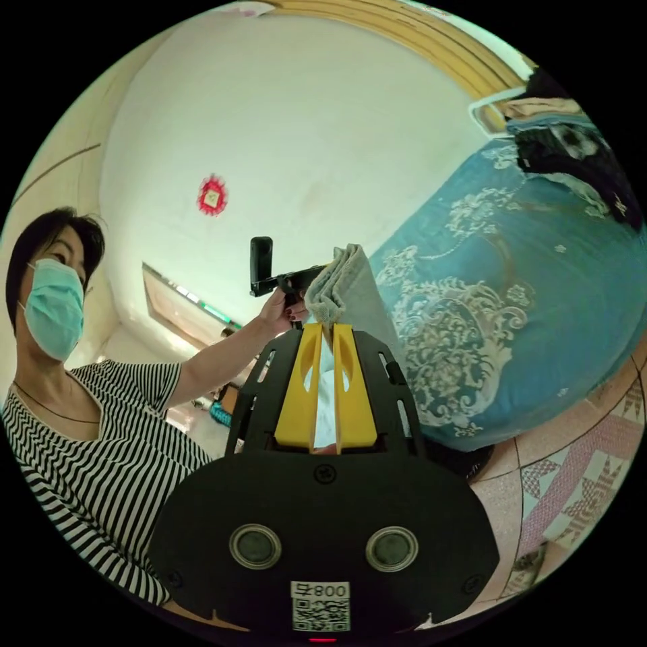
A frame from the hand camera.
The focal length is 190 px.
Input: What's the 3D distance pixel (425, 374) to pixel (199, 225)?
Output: 1.78 meters
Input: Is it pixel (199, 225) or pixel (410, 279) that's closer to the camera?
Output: pixel (410, 279)
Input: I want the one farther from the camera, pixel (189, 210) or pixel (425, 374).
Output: pixel (189, 210)
